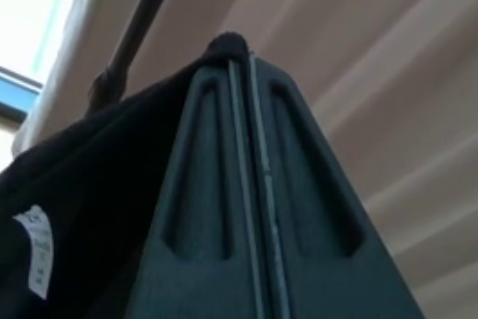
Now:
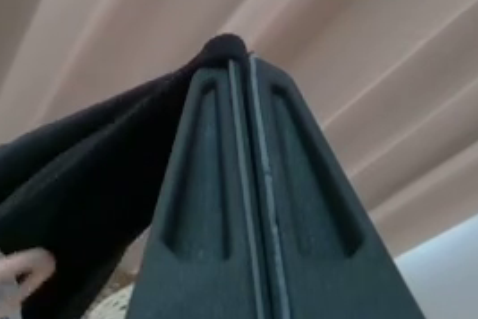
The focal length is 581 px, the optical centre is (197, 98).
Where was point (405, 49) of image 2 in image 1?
out of view
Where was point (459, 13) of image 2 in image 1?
out of view
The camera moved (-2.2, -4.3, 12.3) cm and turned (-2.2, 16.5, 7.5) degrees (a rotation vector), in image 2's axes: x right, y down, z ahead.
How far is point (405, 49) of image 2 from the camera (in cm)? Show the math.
Same point in image 1: out of view, so can't triangulate
Estimated depth: about 67.5 cm
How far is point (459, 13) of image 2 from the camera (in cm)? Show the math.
Same point in image 1: out of view, so can't triangulate
Estimated depth: about 62.8 cm
